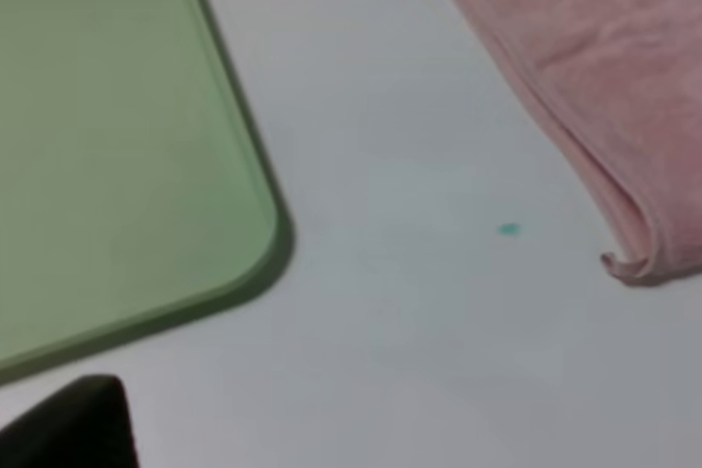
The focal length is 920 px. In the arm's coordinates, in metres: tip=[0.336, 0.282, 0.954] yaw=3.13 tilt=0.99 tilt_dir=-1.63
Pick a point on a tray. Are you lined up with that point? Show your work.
Tray: pixel (100, 96)
Spot straight below the gripper: below the image
Gap right in the image ≈ -0.162 m
Gap up in the image ≈ 0.245 m
Image right, in the arm's axes = (cos(yaw), sin(yaw)) = (cos(3.13), sin(3.13)) = (-1.000, 0.012)
Image up, in the arm's axes = (-sin(yaw), cos(yaw)) = (-0.012, -1.000)
Move = gap right × image right + gap up × image up = -0.162 × (-1.000, 0.012) + 0.245 × (-0.012, -1.000) = (0.159, -0.247) m
Target = tip + move = (0.336, 0.282) + (0.159, -0.247) = (0.495, 0.035) m
Length of the move = √(0.159² + (-0.247)²) = 0.294 m
Lined up (within 0.02 m)? 0.294 ≥ 0.02, so no
